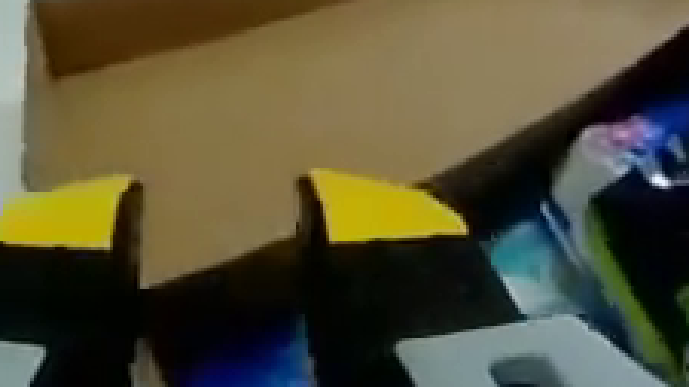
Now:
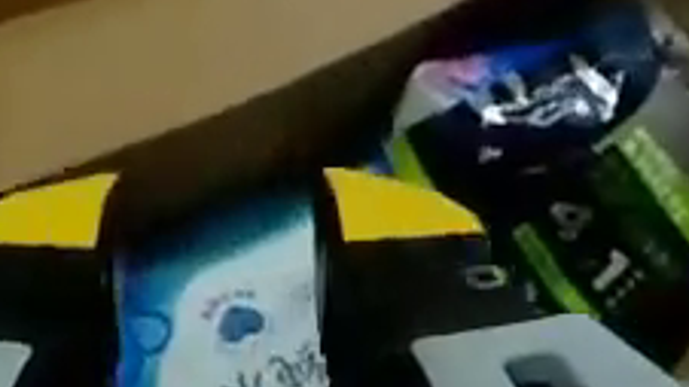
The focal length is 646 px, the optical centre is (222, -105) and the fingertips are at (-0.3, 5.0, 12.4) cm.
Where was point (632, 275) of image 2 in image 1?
out of view
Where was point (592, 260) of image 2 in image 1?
out of view
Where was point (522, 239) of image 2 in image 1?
[682, 301]
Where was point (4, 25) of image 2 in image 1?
[137, 63]
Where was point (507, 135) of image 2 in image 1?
[672, 200]
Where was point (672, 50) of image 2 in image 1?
out of view
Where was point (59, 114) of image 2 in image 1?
[207, 161]
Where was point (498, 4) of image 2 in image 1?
[657, 67]
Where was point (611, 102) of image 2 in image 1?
out of view
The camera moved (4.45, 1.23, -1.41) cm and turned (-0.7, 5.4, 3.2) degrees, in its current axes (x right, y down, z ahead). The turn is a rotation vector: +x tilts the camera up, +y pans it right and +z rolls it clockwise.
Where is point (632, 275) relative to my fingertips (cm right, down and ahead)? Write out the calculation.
Match in image 1: out of view, so can't triangulate
Depth ≈ 14.1 cm
Right of the camera ≈ 12.5 cm
Down from the camera ≈ 11.6 cm
Offset = (right, down, depth) − fingertips = (12.5, 11.6, 14.1) − (-0.3, 5.0, 12.4) = (12.8, 6.6, 1.7) cm
Between the fingers? no
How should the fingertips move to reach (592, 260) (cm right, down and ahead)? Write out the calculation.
Match in image 1: out of view, so can't triangulate
Depth ≈ 14.7 cm
Right of the camera ≈ 11.1 cm
Down from the camera ≈ 11.0 cm
Offset = (right, down, depth) − fingertips = (11.1, 11.0, 14.7) − (-0.3, 5.0, 12.4) = (11.4, 6.0, 2.3) cm
Between the fingers? no
